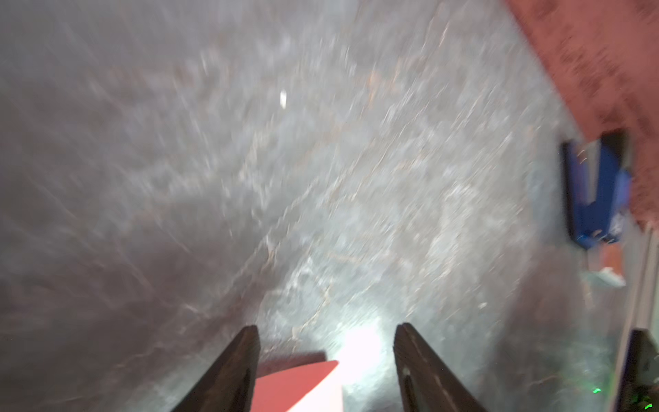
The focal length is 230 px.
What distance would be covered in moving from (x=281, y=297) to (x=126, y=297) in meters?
0.082

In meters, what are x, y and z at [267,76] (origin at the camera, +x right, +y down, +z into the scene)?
(-0.047, -0.095, 0.183)

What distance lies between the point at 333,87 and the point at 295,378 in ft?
0.673

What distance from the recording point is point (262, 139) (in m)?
0.170

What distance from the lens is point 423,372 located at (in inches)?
2.73

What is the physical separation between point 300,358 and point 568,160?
0.440 metres

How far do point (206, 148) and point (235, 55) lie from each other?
0.248 feet

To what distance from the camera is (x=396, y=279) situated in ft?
0.612

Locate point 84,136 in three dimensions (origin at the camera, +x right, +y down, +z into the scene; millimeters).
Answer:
(-136, -35, 129)

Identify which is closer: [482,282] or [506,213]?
[482,282]

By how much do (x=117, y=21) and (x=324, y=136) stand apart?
152 mm

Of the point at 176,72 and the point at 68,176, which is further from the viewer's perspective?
the point at 176,72

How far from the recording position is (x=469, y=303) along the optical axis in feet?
0.692

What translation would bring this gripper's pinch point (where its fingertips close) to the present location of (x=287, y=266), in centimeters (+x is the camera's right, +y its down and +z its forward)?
(-2.7, -1.1, 6.1)

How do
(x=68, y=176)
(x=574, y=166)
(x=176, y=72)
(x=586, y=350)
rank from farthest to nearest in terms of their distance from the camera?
(x=574, y=166) → (x=586, y=350) → (x=176, y=72) → (x=68, y=176)

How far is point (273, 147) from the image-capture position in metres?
0.172

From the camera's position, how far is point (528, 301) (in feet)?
0.794

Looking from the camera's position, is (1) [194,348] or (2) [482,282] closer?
(1) [194,348]

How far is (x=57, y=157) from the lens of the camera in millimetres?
123

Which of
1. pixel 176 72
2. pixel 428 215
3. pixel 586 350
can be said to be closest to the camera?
pixel 176 72

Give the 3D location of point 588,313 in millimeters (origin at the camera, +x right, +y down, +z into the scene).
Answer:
(317, 124, 279)

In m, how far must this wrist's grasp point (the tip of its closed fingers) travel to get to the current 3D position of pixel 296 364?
0.069

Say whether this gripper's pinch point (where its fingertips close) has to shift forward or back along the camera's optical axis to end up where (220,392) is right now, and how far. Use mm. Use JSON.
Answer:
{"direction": "back", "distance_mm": 32}

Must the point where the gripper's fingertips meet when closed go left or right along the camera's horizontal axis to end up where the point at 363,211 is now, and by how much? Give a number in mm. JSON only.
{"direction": "right", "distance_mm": 29}

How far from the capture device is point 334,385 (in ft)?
0.447

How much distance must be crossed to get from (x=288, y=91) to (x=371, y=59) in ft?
0.336

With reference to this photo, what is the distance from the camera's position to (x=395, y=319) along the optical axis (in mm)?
178
